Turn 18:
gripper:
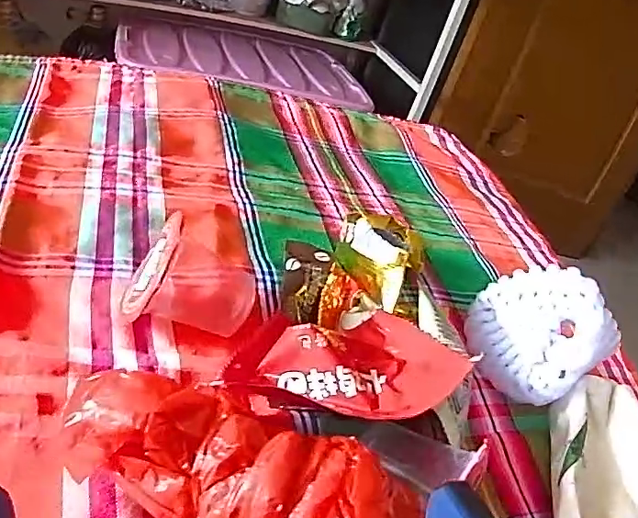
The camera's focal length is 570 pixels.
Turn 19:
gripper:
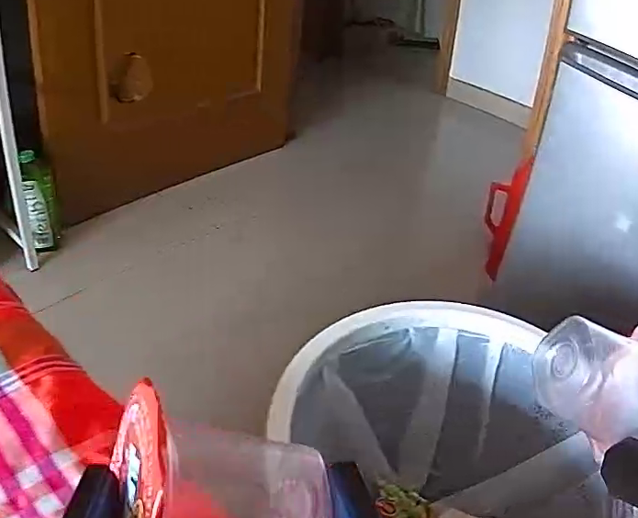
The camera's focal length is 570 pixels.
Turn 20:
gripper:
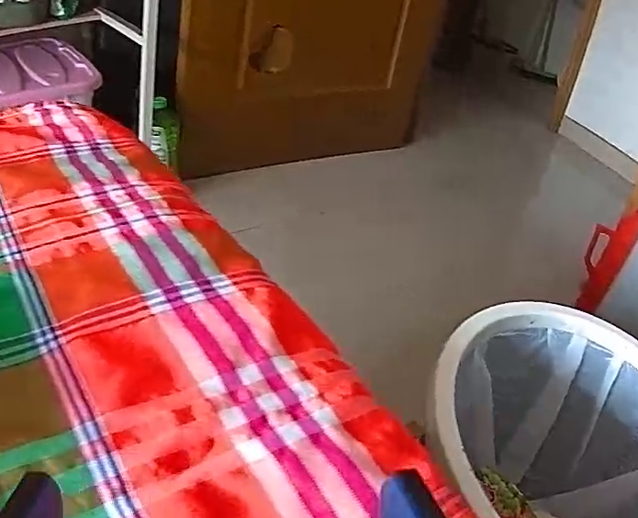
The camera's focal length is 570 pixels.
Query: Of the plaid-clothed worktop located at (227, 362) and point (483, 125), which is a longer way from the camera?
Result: point (483, 125)
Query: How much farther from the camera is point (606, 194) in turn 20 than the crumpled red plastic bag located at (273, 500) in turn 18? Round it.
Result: 73 inches
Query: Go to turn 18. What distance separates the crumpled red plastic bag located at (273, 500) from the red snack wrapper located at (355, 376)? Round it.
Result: 3 inches
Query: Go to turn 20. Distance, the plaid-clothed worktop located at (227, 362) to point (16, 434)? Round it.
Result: 3 inches
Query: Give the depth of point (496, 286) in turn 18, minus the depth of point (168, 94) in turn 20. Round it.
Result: -37 inches
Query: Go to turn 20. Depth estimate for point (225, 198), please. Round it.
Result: 51 inches
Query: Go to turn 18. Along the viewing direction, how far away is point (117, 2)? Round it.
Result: 42 inches
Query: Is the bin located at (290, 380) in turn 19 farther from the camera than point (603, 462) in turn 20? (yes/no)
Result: no
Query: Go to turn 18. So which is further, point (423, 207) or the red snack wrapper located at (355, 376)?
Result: point (423, 207)
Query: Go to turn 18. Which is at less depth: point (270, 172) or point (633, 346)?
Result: point (270, 172)
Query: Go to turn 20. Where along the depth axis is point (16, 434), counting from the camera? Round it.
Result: 7 inches
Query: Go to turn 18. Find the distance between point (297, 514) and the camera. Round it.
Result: 5 inches
